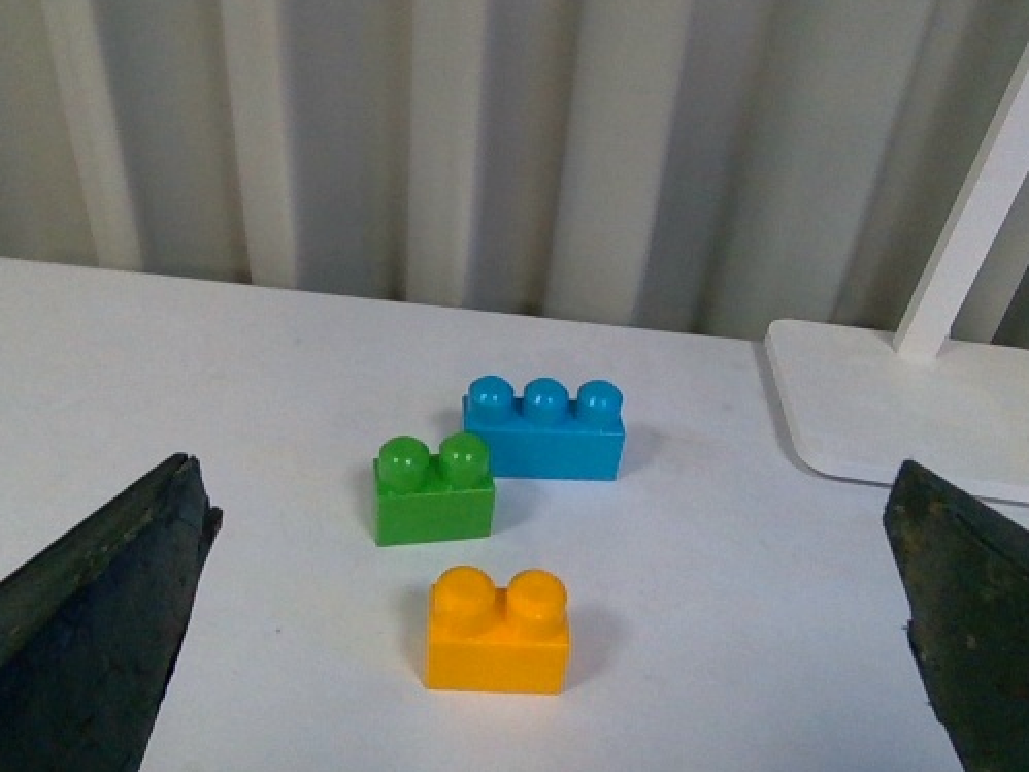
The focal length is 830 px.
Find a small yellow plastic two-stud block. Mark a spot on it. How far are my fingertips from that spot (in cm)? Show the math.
Where the fingertips would meet: pixel (531, 505), depth ≈ 10.2 cm
Small yellow plastic two-stud block: pixel (491, 638), depth ≈ 36.2 cm
Forward = object depth - fingertip depth = 36.2 - 10.2 = 26.0 cm
Right of the fingertips ≈ 0.5 cm
Down from the fingertips ≈ 11.4 cm
Distance = √(forward² + right² + down²) = √(26.0² + 0.5² + 11.4²) = 28.4 cm
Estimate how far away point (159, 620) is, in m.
0.086
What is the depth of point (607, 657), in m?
0.402
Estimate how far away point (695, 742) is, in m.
0.369
